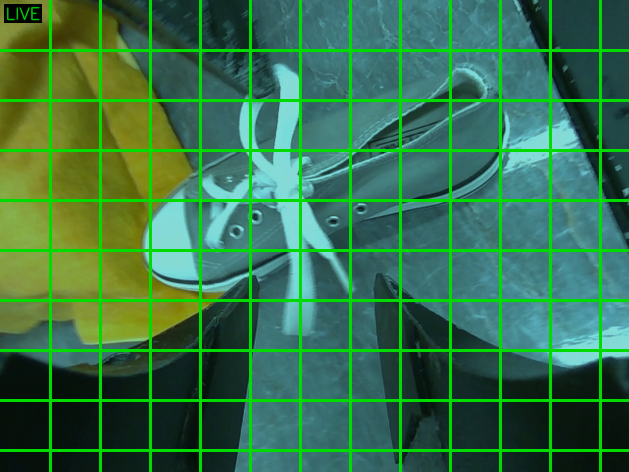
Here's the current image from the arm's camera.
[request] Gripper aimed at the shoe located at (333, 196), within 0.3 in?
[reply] no
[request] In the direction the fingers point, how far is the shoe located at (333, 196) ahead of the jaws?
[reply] 2.6 in
